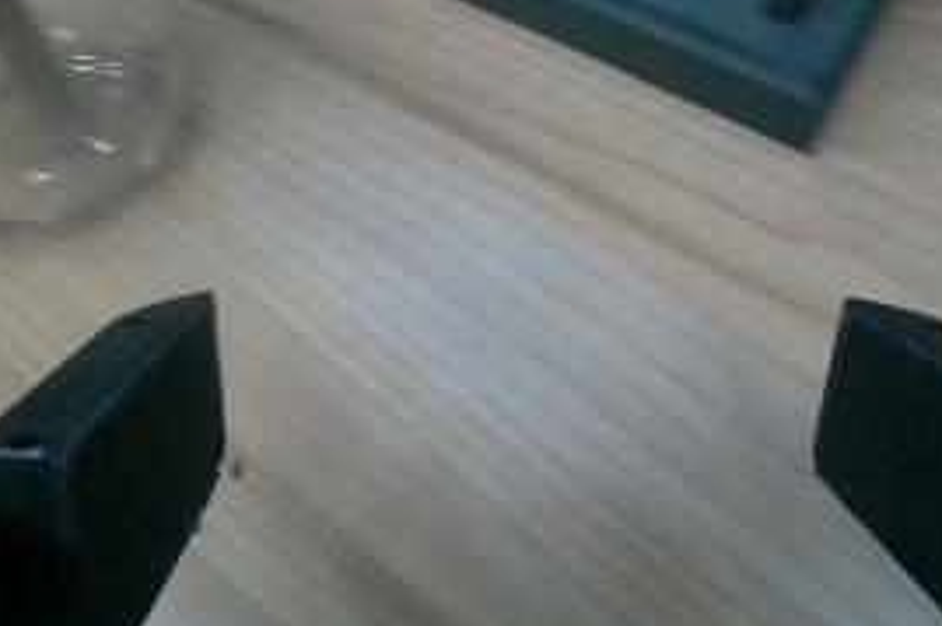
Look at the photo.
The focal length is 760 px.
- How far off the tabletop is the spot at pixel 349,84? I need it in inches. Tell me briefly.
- Relative to the tabletop, the height of the spot at pixel 349,84 is 0 inches.
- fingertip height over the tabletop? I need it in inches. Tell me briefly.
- The fingertips are 1 inch off the tabletop.
